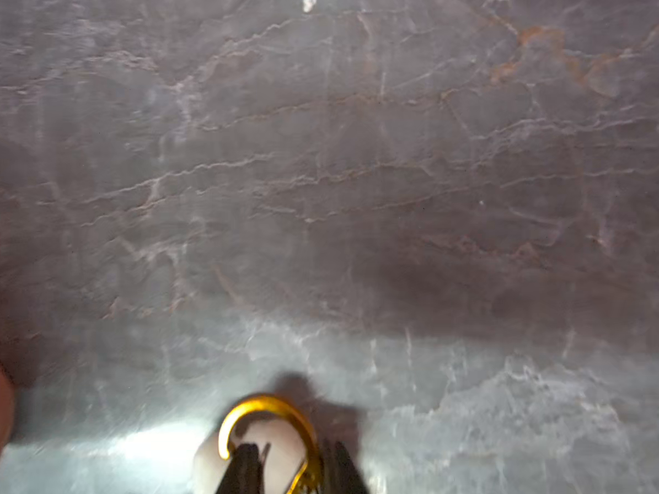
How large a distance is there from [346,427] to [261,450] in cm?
3.8

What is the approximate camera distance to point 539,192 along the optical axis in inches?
6.50

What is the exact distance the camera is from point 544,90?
0.543ft

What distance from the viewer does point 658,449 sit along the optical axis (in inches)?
6.38

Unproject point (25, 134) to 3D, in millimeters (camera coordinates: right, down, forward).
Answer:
(-156, -54, 173)

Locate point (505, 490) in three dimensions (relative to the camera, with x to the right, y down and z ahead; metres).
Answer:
(0.072, 0.095, 0.163)

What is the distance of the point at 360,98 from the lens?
6.62 inches

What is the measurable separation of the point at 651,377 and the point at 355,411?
0.116 m

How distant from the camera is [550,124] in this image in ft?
0.542

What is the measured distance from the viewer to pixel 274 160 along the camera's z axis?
16.9 cm

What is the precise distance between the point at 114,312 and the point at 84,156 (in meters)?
0.074

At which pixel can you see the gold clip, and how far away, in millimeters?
[271,399], 162 millimeters

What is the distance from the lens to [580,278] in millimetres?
164

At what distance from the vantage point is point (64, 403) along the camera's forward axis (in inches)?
6.71

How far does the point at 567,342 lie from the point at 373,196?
9.6cm
